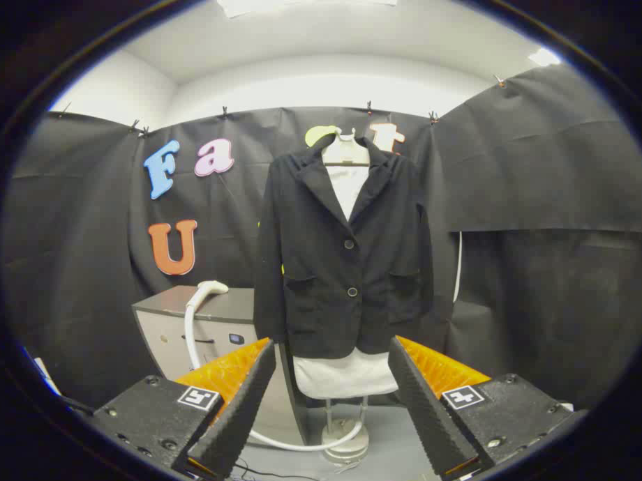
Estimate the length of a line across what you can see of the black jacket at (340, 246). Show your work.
True size ≈ 42.5 cm
Edges: (257, 246), (430, 246)
Size in the image = 430 - 257 = 173 px
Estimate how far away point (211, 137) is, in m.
0.858
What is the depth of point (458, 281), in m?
1.014
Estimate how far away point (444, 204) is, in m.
1.011
